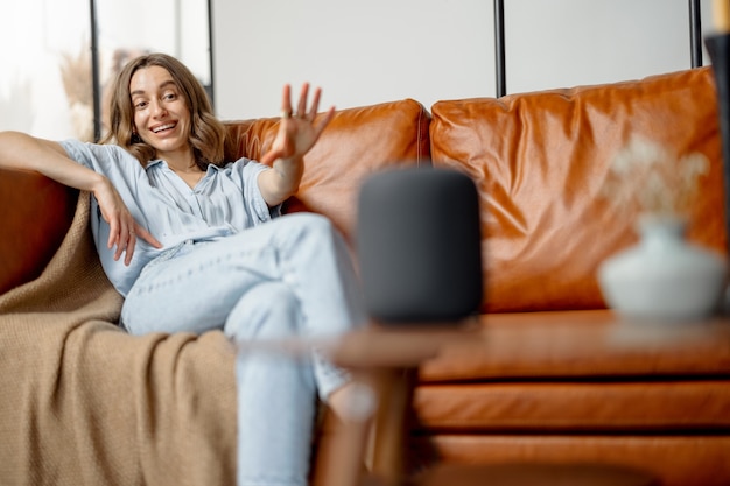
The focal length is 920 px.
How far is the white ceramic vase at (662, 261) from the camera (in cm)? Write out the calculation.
Opposite edges: (598, 268), (726, 268)
Physical span ≈ 11.9 cm
Apparent span = 726 − 598 = 128 px
Depth = focal length × physical span / apparent span = 920 × 11.9 / 128 = 85.5 cm
